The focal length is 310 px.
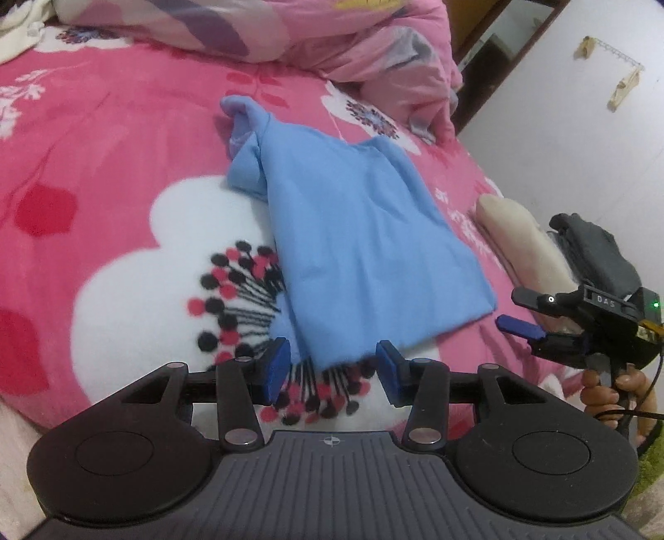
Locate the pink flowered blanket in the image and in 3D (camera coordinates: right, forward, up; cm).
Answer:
[103, 145], at (-17.0, 16.9, 9.4)

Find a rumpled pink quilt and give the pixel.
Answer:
(332,37)

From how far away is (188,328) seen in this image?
13.5 cm

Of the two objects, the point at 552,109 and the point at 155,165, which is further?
the point at 552,109

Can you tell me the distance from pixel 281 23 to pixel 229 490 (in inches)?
21.28

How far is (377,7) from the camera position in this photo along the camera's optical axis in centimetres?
45.2

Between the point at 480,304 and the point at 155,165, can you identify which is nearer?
the point at 155,165

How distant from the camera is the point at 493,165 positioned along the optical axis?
5.747 ft

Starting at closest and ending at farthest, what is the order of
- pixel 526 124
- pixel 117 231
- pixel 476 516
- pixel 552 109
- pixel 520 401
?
1. pixel 476 516
2. pixel 520 401
3. pixel 117 231
4. pixel 552 109
5. pixel 526 124

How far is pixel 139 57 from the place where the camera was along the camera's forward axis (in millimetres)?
291

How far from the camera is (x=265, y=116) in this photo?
0.228m

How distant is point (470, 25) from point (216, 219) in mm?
3027

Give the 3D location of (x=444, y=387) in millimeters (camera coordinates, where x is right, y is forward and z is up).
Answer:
(32, 82, -33)

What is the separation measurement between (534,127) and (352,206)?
1938 millimetres

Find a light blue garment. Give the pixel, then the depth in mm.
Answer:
[365, 232], 224 mm

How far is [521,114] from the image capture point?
1.561 m

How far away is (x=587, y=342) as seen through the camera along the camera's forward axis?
0.731 feet

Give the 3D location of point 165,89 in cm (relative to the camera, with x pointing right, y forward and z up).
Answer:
(-18.8, 26.5, 20.4)

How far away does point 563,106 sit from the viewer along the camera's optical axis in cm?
127.5

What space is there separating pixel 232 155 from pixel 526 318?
38.5 centimetres
